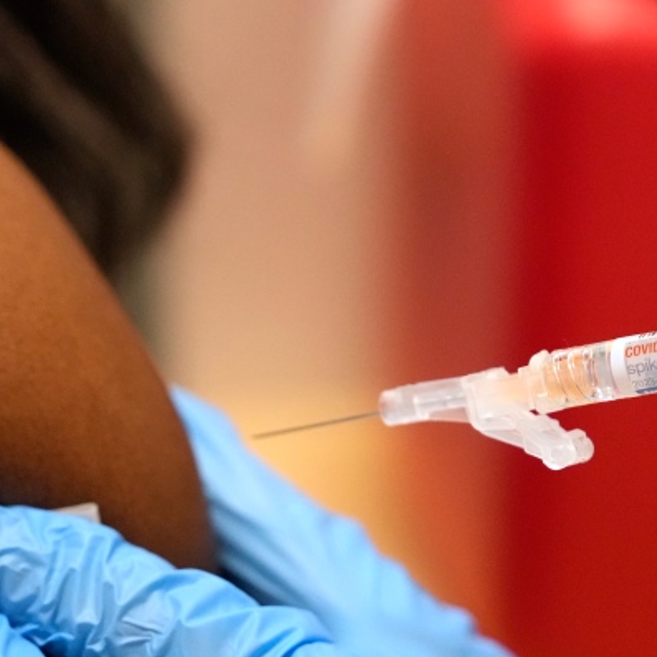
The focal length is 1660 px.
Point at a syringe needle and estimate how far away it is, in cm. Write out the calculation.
Position in the image: (313, 426)
Opposite edges: (252, 436), (379, 412)
Size in pixels = √((379 − 252)² + (436 − 412)²) = 129 px
Real size ≈ 2.5 cm
Distance = focal length × real size / size in pixels = 1660 × 2.5 / 129 = 32.2 cm
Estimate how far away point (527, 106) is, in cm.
37.2
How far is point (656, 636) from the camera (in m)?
0.42
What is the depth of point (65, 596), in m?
0.28
